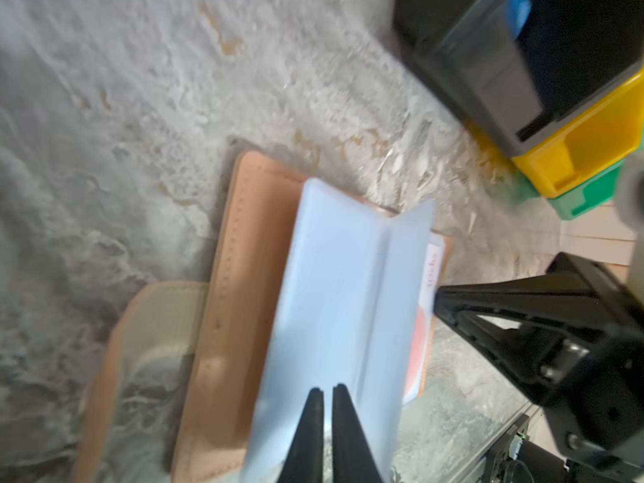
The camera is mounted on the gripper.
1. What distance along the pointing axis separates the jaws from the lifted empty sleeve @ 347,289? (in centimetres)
Estimated 3.5 centimetres.
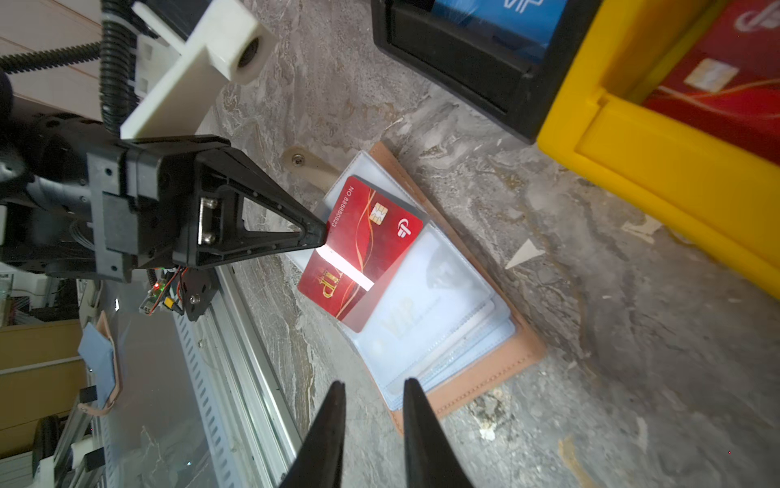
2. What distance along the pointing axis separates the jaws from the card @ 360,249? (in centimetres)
Estimated 8.5 centimetres.
